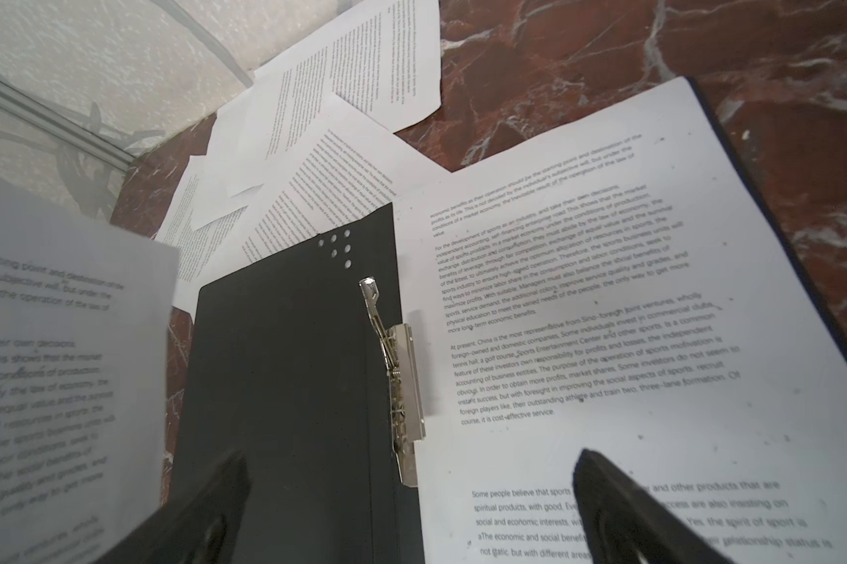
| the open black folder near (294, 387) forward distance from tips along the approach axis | 155 mm |
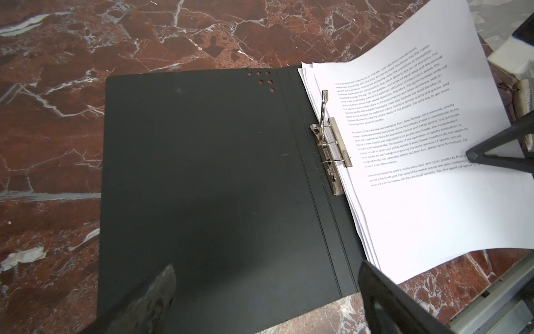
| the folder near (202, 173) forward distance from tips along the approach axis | 137 mm |
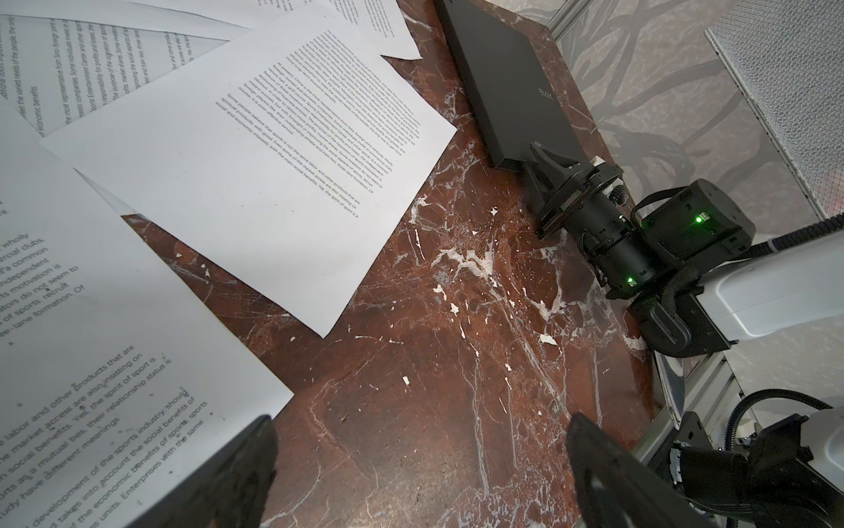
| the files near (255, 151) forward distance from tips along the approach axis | 201 mm |
